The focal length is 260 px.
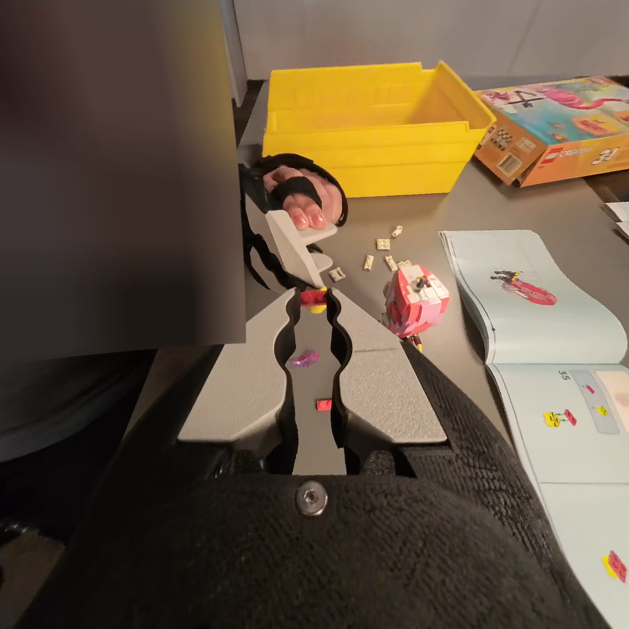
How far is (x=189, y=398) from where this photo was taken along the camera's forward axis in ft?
0.245

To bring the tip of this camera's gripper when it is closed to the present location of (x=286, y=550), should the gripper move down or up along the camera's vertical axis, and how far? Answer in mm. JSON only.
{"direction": "down", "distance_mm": 53}

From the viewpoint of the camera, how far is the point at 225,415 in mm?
70

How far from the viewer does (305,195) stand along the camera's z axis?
0.203 meters

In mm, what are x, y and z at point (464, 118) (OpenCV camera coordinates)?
(210, -274, 369)

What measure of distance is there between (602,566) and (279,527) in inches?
10.91

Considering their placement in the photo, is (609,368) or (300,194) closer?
(300,194)

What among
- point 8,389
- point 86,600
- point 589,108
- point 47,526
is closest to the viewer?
point 86,600

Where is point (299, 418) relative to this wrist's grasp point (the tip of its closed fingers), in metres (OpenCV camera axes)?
(-0.013, 0.107, 0.084)

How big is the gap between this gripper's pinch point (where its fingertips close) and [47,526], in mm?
423

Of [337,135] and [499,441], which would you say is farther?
[337,135]

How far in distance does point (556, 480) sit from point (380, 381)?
0.238 meters

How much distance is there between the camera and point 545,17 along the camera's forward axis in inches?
79.52

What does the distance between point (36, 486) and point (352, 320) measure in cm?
39.8

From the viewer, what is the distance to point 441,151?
0.345 metres

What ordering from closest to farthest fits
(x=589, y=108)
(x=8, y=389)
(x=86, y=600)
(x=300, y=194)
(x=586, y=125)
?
(x=86, y=600) → (x=300, y=194) → (x=8, y=389) → (x=586, y=125) → (x=589, y=108)

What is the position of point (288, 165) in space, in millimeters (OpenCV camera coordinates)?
(-23, -134, 237)

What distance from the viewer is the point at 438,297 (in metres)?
0.199

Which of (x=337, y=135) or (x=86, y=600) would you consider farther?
(x=337, y=135)

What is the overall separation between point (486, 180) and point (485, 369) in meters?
0.333

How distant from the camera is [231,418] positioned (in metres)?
0.069

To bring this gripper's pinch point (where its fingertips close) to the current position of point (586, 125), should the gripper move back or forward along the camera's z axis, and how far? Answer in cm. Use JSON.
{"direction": "forward", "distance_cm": 22.6}

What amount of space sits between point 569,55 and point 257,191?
358.1 centimetres

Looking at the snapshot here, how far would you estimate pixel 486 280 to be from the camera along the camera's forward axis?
1.020 feet

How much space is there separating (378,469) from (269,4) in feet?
10.243

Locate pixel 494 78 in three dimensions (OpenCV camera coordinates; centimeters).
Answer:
(43.8, -57.3, 64.2)

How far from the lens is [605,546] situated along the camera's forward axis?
7.29 inches
